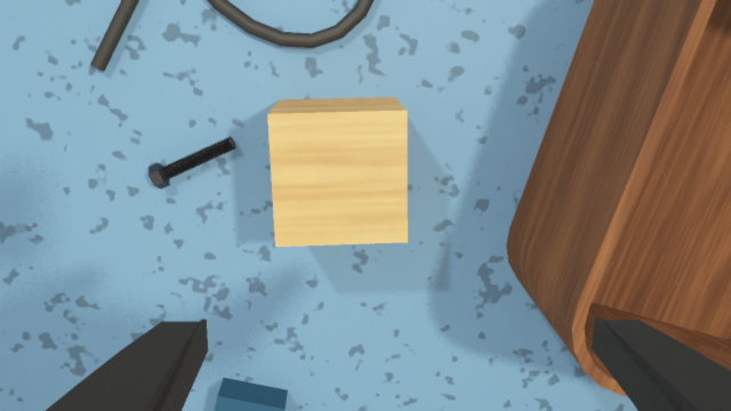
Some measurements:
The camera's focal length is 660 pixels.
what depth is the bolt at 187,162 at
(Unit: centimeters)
I'd say 27.6 centimeters.
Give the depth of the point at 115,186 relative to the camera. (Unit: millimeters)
Around 284 millimeters.
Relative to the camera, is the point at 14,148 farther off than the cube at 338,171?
Yes
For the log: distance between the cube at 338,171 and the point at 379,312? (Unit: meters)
About 0.092 meters.
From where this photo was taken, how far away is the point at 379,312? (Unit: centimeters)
It's roughly 30.4 centimeters from the lens.
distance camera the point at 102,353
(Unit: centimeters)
The camera is 30.3 centimeters from the point at 102,353.
